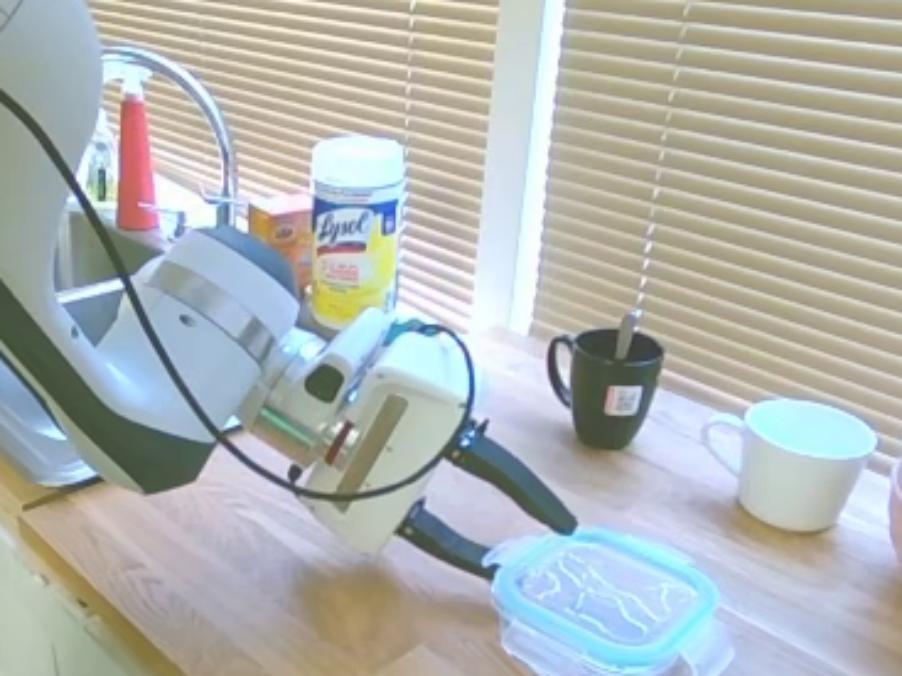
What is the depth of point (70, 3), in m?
0.423
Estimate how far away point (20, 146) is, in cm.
42.9
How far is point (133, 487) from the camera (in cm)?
60.1
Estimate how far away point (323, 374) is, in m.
0.642
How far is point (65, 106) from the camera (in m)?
0.434
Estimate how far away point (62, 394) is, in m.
0.530
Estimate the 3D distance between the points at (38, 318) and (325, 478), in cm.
29.4
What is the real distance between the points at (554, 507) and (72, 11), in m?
0.427
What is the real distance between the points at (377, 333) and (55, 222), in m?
0.248
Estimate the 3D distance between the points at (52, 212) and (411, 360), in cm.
25.8
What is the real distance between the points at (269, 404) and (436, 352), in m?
0.122
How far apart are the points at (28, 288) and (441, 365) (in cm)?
27.2
